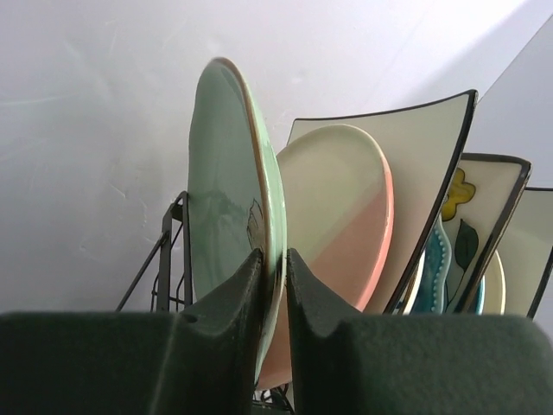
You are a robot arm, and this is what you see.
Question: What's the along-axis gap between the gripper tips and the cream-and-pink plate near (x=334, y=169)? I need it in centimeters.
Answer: 11.0 cm

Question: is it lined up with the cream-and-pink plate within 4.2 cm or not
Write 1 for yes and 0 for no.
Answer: 0

